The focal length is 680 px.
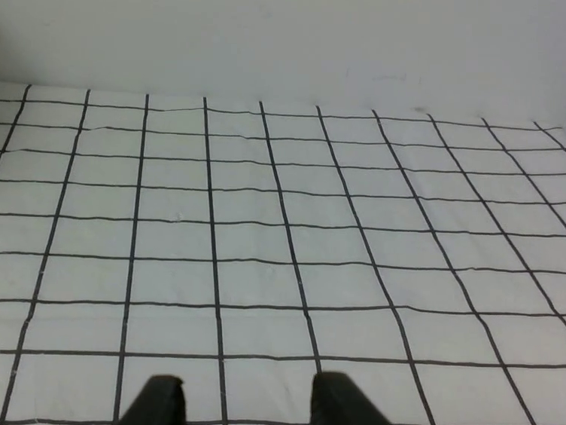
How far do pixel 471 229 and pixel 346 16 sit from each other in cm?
20.6

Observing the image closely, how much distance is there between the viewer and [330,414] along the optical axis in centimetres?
9.8

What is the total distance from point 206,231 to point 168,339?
0.320ft

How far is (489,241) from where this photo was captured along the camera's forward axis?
0.449 metres

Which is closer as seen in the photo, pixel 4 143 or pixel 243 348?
pixel 243 348

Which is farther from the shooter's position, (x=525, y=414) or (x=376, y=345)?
(x=376, y=345)

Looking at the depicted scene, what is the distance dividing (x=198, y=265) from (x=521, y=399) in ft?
0.592

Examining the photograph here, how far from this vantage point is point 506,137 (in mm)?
584

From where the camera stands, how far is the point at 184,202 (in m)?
0.441

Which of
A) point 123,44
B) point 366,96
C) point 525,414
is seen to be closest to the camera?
point 525,414

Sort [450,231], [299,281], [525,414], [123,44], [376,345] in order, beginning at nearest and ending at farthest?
[525,414] → [376,345] → [299,281] → [450,231] → [123,44]

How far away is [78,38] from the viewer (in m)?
0.542

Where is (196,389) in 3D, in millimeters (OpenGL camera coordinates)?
(-40, -82, -309)

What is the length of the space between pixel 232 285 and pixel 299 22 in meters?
0.265

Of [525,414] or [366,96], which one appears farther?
[366,96]

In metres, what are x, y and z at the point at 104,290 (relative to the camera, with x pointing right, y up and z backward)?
(-0.095, -0.042, -0.357)

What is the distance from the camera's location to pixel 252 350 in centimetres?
33.5

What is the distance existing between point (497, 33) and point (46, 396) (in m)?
0.455

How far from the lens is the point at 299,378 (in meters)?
0.324

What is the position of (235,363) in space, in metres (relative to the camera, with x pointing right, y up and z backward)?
(-0.023, -0.073, -0.326)

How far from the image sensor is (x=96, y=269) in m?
0.371

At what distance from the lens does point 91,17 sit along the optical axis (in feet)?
1.752

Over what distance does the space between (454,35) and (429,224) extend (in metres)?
0.194
